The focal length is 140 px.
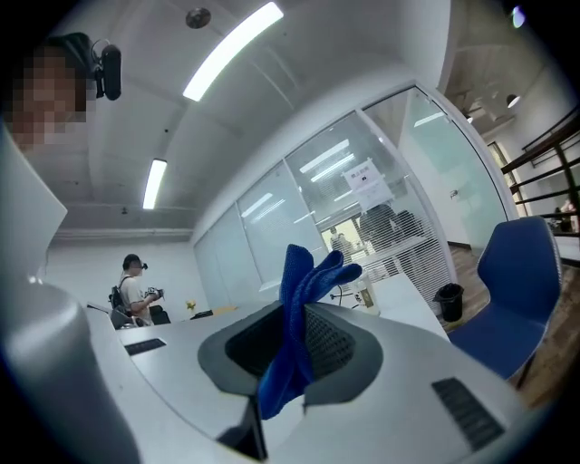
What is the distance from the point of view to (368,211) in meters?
1.198

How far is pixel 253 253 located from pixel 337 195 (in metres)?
1.338

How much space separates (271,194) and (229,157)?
132.7 cm

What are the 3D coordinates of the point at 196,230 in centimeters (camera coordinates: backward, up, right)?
(-280.0, 6.2, -227.8)

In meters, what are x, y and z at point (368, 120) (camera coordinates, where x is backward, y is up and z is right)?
(-1.123, 1.210, 0.799)

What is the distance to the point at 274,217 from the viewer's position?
1.711 metres

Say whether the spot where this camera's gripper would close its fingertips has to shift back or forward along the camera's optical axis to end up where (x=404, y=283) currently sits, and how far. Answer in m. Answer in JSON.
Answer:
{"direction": "forward", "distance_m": 0.426}

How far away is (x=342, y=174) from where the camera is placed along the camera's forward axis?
130.2cm

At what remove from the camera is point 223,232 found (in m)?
2.254

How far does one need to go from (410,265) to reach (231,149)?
3.107 metres

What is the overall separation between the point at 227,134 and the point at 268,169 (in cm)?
116.5

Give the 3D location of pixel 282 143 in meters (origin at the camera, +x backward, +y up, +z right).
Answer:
(-1.649, 1.206, -0.158)

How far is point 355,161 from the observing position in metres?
1.228

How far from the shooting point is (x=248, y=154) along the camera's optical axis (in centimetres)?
195.3

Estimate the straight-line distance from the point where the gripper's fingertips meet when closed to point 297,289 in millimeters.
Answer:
13

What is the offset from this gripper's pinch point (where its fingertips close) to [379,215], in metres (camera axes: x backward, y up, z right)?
(-1.043, 0.221, 0.797)

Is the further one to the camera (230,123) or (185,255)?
(185,255)

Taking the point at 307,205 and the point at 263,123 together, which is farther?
the point at 263,123

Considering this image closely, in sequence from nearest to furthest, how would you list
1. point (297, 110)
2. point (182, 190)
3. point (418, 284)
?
1. point (418, 284)
2. point (297, 110)
3. point (182, 190)

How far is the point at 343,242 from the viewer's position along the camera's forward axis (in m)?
1.318

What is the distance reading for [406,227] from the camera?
3.397ft

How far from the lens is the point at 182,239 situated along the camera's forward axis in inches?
112.22

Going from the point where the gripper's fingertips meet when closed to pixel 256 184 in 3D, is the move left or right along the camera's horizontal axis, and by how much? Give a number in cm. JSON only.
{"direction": "left", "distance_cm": 52.5}

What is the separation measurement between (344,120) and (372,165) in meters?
0.659

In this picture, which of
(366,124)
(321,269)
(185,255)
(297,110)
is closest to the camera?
(321,269)

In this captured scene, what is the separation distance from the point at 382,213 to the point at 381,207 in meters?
0.062

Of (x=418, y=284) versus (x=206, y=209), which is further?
(x=206, y=209)
